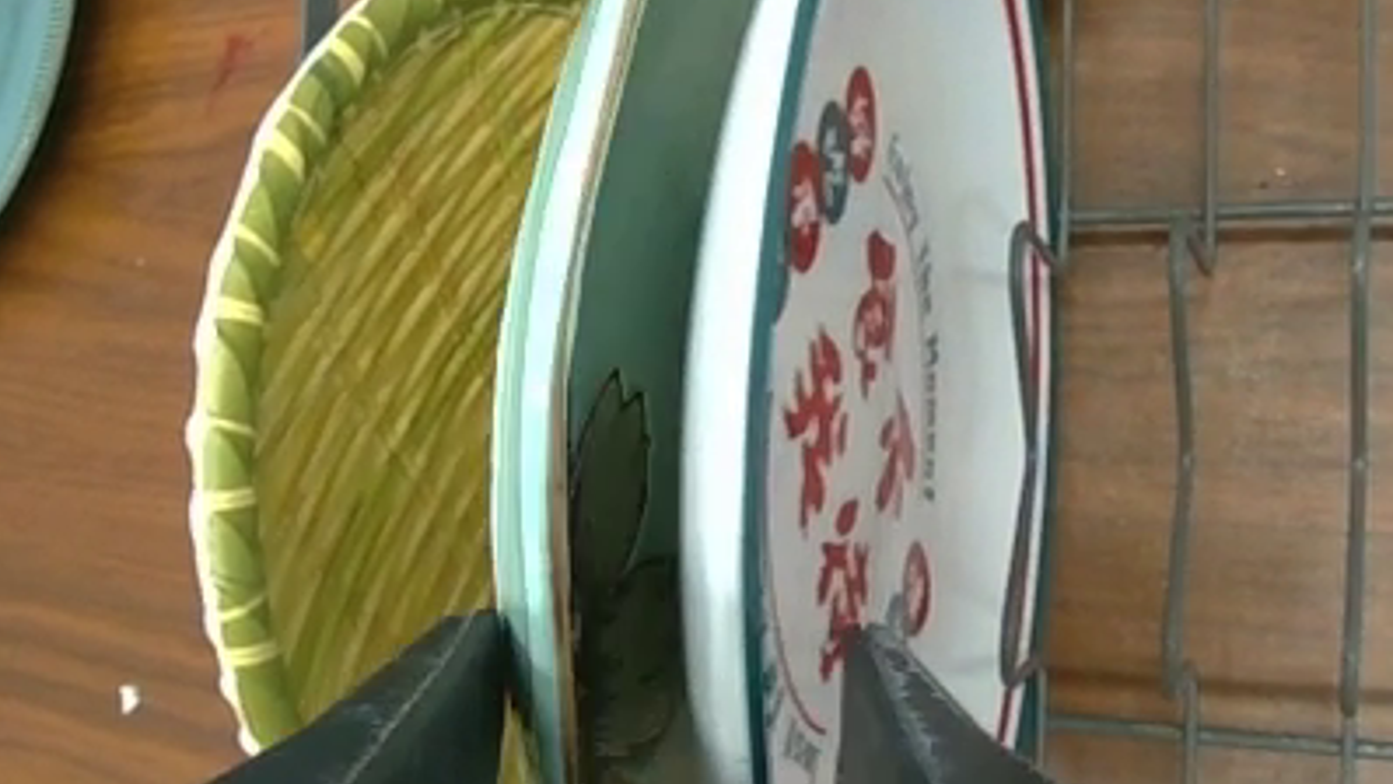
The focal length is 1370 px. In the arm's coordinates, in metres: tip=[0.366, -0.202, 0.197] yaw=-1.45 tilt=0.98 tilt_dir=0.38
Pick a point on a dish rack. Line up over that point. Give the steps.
Dish rack: at (1370, 260)
Where the gripper would land: (672, 655)
Gap right in the image ≈ 0.089 m
Gap up in the image ≈ 0.075 m
Image right, in the arm's axes = (cos(yaw), sin(yaw)) = (cos(-1.45), sin(-1.45)) = (0.121, -0.993)
Image up, in the arm's axes = (-sin(yaw), cos(yaw)) = (0.993, 0.121)
Move = gap right × image right + gap up × image up = 0.089 × (0.121, -0.993) + 0.075 × (0.993, 0.121) = (0.085, -0.079) m
New position = tip + move = (0.366, -0.202) + (0.085, -0.079) = (0.451, -0.281) m
Distance to move = √(0.085² + (-0.079)²) = 0.116 m
Lined up before the move (within 0.02 m)? 0.116 ≥ 0.02, so no
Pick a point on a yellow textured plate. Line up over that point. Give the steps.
Yellow textured plate: at (344, 348)
Where the gripper would land: (672, 655)
Gap right in the image ≈ -0.063 m
Gap up in the image ≈ 0.040 m
Image right, in the arm's axes = (cos(yaw), sin(yaw)) = (cos(-1.45), sin(-1.45)) = (0.121, -0.993)
Image up, in the arm's axes = (-sin(yaw), cos(yaw)) = (0.993, 0.121)
Move = gap right × image right + gap up × image up = -0.063 × (0.121, -0.993) + 0.040 × (0.993, 0.121) = (0.032, 0.067) m
New position = tip + move = (0.366, -0.202) + (0.032, 0.067) = (0.398, -0.135) m
Distance to move = √(0.032² + 0.067²) = 0.074 m
Lined up before the move (within 0.02 m)? 0.074 ≥ 0.02, so no
